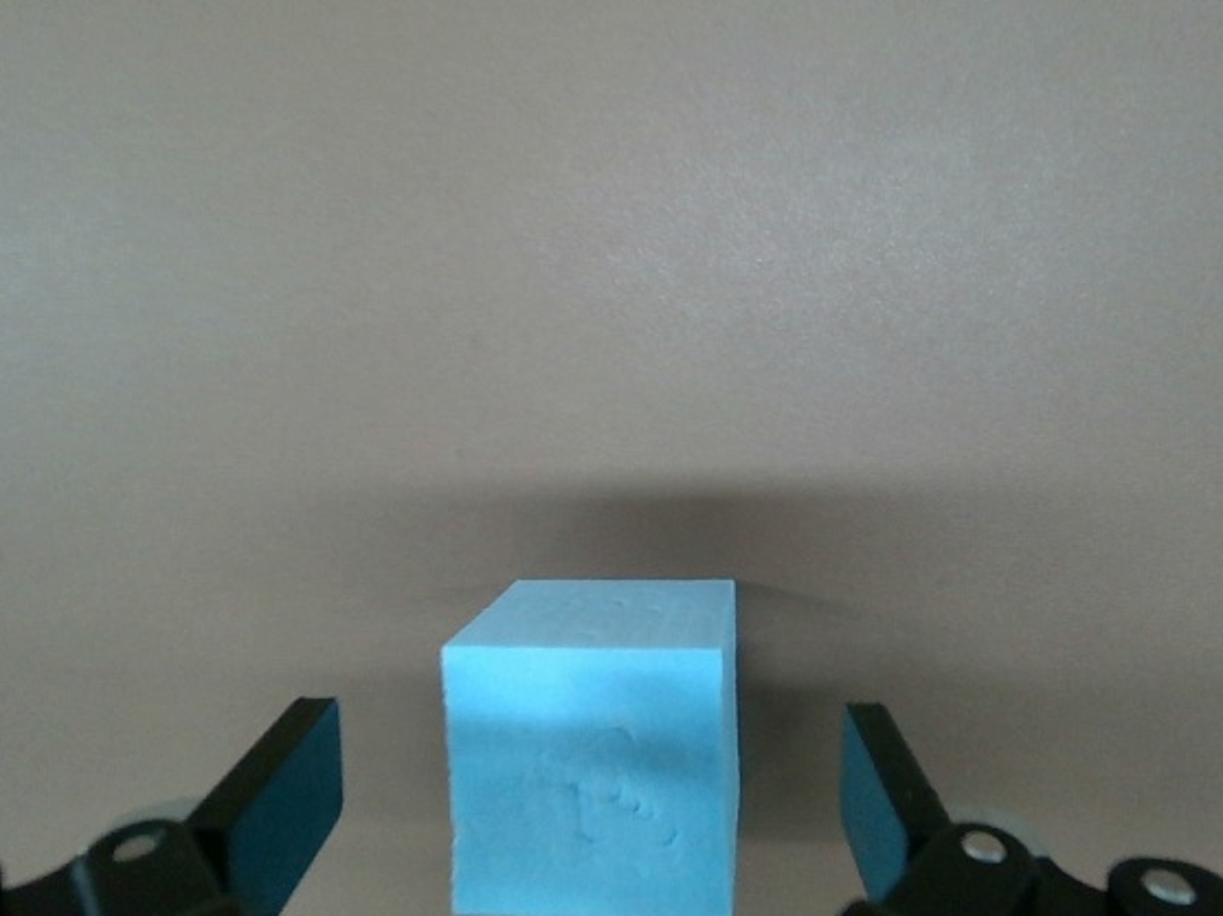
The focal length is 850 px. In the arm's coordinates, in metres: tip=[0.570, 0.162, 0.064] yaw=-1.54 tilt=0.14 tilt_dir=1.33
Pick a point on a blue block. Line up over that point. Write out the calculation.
Blue block: pixel (591, 752)
Going straight down, the gripper lands at: (594, 720)
Offset right in the image ≈ 0.000 m
Offset up in the image ≈ -0.005 m
Image right, in the arm's axes = (cos(yaw), sin(yaw)) = (cos(-1.54), sin(-1.54)) = (0.031, -1.000)
Image up, in the arm's axes = (-sin(yaw), cos(yaw)) = (1.000, 0.031)
Move = offset right * image right + offset up * image up = 0.000 * (0.031, -1.000) + (-0.005) * (1.000, 0.031) = (-0.005, 0.000) m
Target = tip + move = (0.570, 0.162) + (-0.005, 0.000) = (0.565, 0.162) m
Length of the move = sqrt((-0.005)^2 + 0.000^2) = 0.005 m
Lined up before the move (within 0.02 m)? 0.005 < 0.02, so yes
